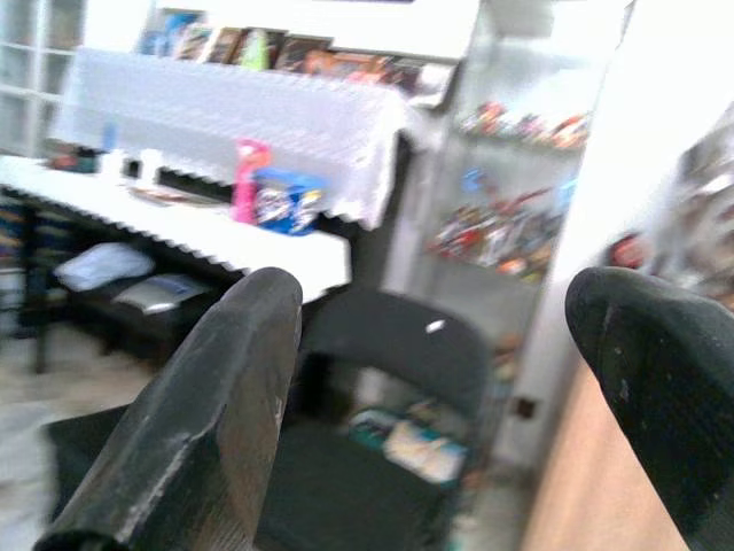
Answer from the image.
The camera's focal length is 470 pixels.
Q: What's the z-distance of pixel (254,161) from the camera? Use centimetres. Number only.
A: 125.4
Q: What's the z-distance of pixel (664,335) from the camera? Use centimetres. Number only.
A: 6.9
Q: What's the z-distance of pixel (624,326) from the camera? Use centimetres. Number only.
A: 7.8
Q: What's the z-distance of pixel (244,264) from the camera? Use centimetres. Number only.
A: 114.0
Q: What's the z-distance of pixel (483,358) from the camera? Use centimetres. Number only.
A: 86.3
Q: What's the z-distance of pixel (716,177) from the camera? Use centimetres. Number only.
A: 114.1
